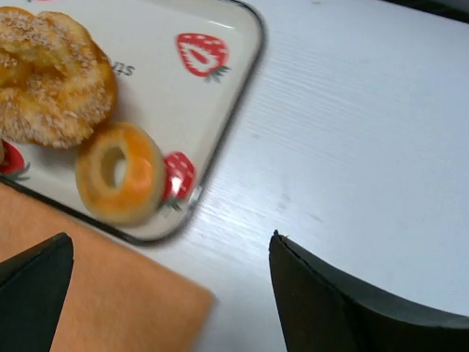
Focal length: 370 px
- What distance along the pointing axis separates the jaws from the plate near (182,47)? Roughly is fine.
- 11 in.
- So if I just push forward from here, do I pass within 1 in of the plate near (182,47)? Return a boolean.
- False
